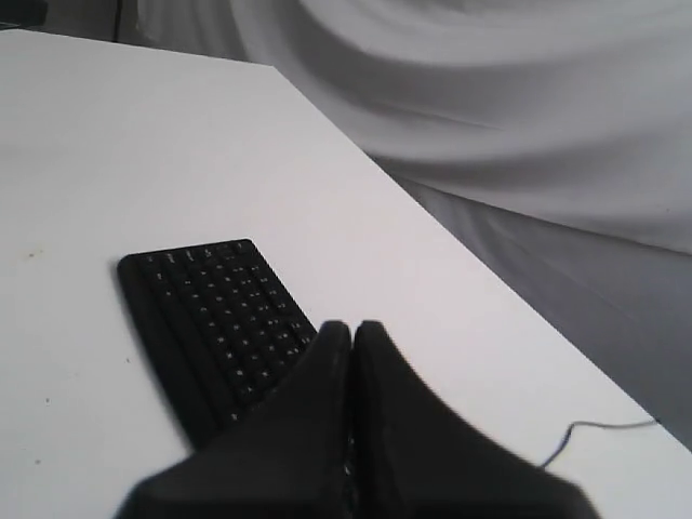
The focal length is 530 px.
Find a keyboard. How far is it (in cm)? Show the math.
Position in the image: (224, 332)
Opposite edges: (150, 358), (287, 290)
Size in the image = √((287 - 150)² + (358 - 290)²) = 153 px
Physical size ≈ 15.0 cm
Depth = focal length · physical size / size in the image = 530 · 15.0 / 153 = 52.0 cm
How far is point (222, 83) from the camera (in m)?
0.979
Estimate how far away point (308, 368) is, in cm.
9.1
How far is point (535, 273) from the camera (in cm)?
125.2
